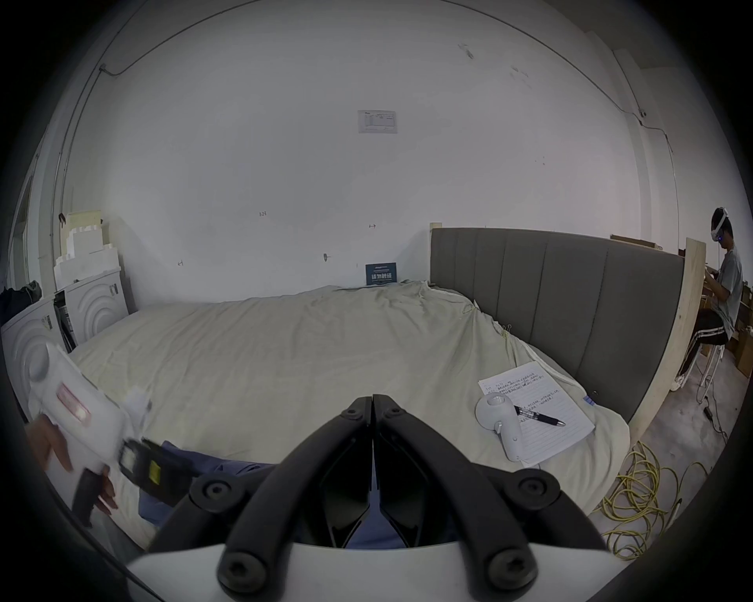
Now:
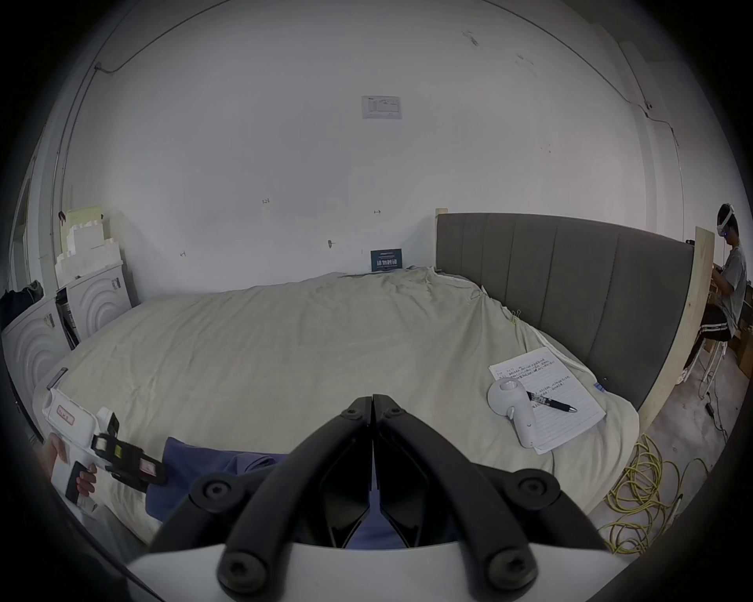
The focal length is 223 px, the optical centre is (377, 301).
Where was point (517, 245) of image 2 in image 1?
[508, 260]
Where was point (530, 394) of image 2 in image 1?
[517, 408]
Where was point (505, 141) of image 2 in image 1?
[499, 155]
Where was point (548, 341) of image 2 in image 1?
[537, 355]
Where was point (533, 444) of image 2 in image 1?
[520, 458]
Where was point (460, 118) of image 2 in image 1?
[455, 132]
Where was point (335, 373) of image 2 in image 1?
[327, 387]
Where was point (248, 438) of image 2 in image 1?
[241, 448]
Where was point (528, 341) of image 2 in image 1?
[518, 355]
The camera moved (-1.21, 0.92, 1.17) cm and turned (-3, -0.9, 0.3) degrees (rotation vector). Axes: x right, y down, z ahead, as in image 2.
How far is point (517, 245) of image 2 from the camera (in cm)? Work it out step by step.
Match in image 1: (508, 260)
Lens distortion: too large to triangulate
Estimated depth: about 52.3 cm
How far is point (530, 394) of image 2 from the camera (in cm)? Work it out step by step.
Match in image 1: (517, 408)
Lens distortion: too large to triangulate
Estimated depth: about 30.8 cm
